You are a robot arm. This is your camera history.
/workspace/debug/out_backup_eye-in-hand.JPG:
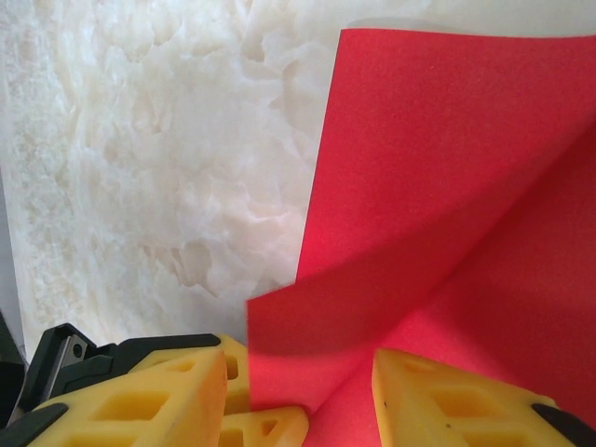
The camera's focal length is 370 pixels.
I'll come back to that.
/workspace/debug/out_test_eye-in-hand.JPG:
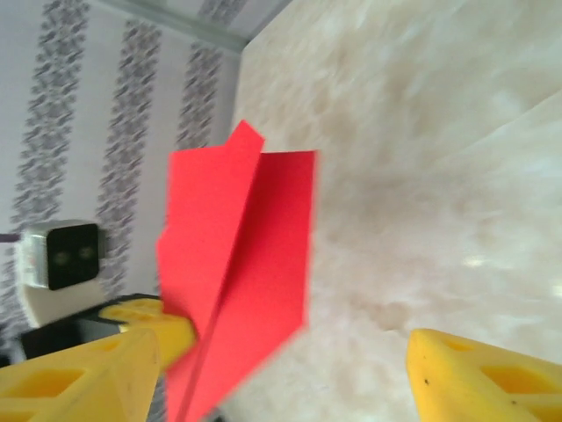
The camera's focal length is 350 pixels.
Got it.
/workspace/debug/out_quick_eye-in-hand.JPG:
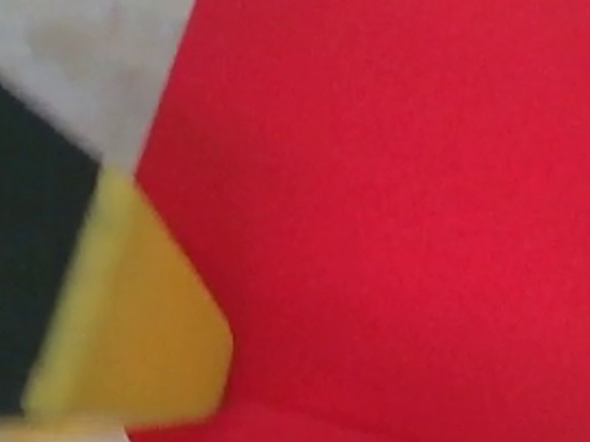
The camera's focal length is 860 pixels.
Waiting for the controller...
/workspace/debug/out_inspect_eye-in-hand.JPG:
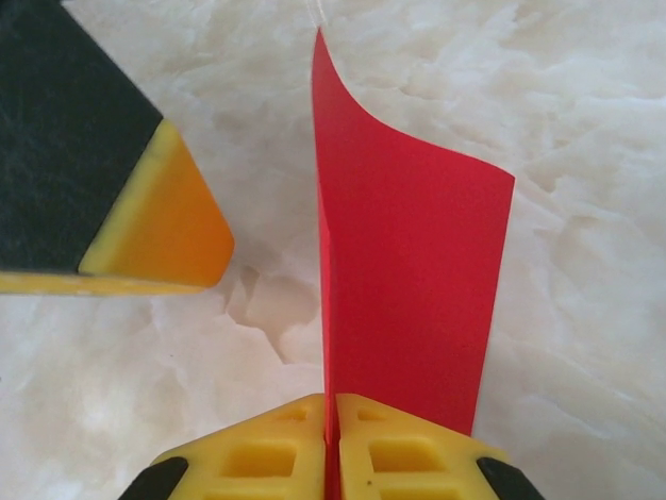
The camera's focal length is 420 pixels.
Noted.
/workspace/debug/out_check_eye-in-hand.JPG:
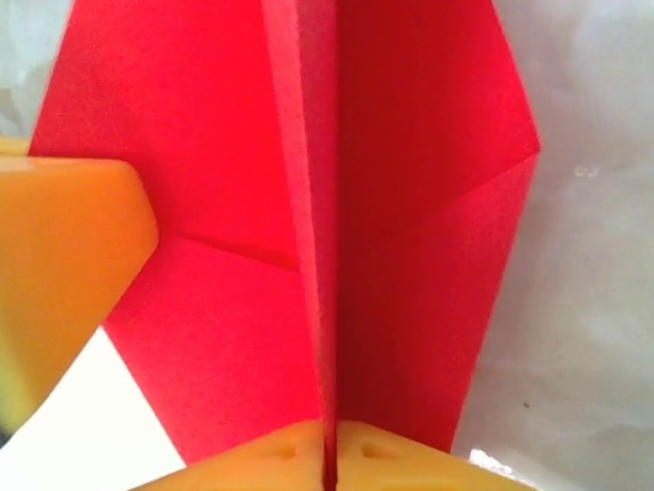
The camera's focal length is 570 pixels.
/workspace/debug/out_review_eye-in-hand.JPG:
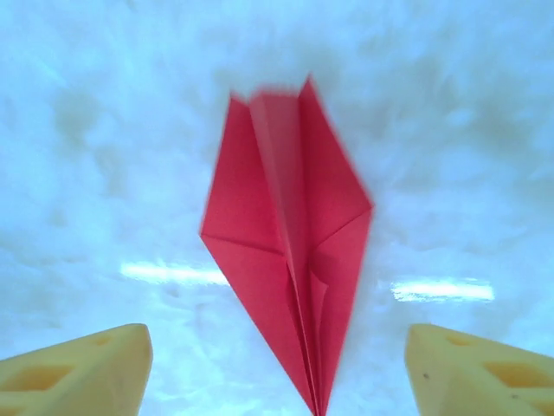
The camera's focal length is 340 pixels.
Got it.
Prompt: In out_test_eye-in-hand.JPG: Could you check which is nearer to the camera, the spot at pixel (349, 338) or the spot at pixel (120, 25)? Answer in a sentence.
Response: Of the two, the spot at pixel (349, 338) and the spot at pixel (120, 25), the one nearest the camera is the spot at pixel (349, 338).

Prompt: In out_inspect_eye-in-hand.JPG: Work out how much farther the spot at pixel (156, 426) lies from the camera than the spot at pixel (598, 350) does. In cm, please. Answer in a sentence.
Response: Relative to the camera, the spot at pixel (156, 426) is deeper than the spot at pixel (598, 350) by 2.5 cm.

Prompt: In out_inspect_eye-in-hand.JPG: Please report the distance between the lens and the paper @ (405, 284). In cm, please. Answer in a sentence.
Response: Measured from the camera, the paper @ (405, 284) is 14.2 cm away.

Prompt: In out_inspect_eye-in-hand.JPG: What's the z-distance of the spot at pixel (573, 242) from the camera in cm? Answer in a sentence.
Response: The spot at pixel (573, 242) lies at roughly 13.7 cm from the camera.

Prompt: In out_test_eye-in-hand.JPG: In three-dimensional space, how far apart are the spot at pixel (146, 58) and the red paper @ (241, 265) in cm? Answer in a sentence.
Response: The actual distance between the spot at pixel (146, 58) and the red paper @ (241, 265) is close to 65.8 cm.

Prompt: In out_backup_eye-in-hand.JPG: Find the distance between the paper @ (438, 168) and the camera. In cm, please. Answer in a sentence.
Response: Measured from the camera, the paper @ (438, 168) is 9.9 cm away.

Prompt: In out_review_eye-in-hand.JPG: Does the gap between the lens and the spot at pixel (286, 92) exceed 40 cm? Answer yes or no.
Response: no

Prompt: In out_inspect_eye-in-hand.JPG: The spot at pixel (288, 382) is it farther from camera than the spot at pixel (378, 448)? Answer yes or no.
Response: yes

